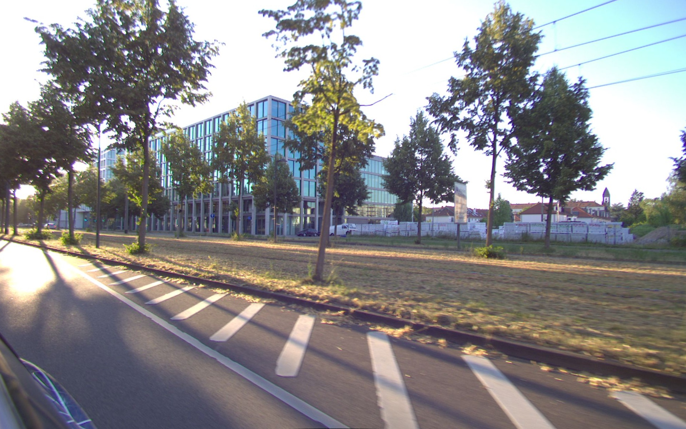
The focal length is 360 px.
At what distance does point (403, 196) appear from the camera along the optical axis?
32.3m

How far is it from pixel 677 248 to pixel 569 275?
2697 centimetres

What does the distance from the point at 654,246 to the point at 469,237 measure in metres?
16.2

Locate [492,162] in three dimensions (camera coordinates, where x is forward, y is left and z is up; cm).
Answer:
(1612, -700, 221)

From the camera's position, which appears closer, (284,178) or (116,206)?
(284,178)

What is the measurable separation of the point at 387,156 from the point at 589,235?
783 inches

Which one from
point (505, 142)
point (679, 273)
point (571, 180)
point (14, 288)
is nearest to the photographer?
point (14, 288)

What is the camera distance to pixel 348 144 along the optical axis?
20.5 meters

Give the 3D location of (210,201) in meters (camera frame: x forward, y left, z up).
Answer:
(76.85, 27.48, 2.47)

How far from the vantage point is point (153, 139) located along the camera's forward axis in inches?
571

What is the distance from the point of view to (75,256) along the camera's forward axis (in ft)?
49.5

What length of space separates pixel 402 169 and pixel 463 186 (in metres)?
5.71

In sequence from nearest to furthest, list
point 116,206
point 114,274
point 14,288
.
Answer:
point 14,288 → point 114,274 → point 116,206

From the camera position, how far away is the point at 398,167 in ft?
106

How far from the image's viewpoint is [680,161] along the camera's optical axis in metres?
21.1

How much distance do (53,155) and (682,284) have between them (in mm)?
26519

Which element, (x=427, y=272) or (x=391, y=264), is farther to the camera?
(x=391, y=264)

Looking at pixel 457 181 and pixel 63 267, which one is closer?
pixel 63 267

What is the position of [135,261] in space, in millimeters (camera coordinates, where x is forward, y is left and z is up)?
(11904, 6760, -1549)

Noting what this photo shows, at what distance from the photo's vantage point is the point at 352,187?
1406 inches

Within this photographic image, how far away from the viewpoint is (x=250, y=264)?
11.5 metres

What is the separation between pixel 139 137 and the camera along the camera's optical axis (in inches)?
555

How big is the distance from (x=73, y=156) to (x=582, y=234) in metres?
39.8
